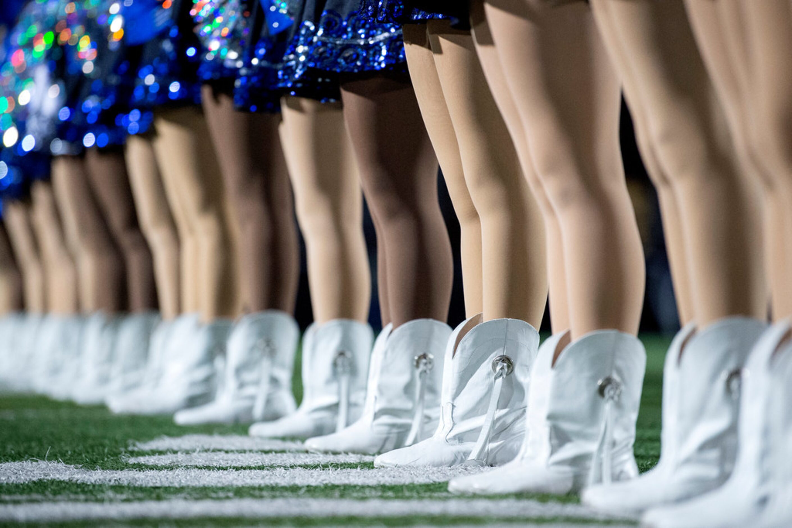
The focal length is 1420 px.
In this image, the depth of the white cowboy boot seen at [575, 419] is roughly 1.9 m.
